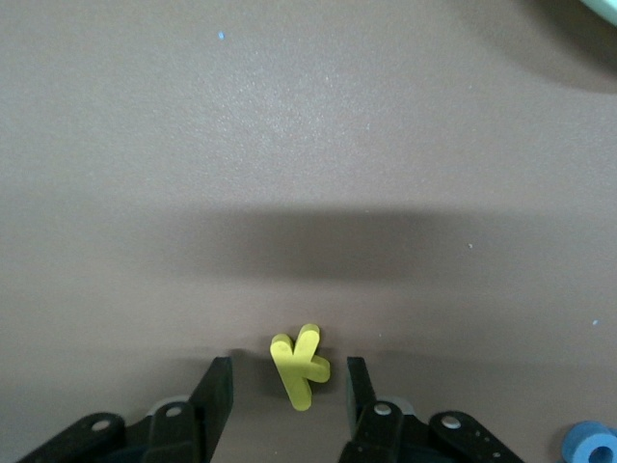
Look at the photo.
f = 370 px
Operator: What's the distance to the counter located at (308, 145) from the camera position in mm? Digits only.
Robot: 152
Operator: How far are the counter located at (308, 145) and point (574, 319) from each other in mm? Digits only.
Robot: 136
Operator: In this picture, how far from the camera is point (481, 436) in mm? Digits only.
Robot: 100
